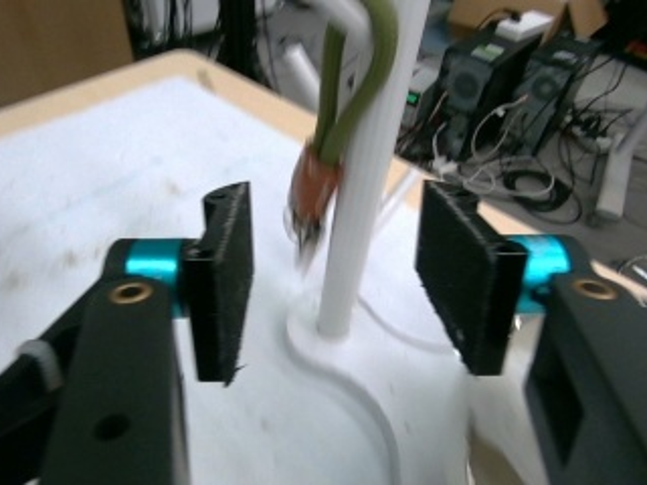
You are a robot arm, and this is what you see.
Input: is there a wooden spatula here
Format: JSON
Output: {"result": false}
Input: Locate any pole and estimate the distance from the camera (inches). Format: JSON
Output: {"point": [368, 182], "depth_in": 7.1}
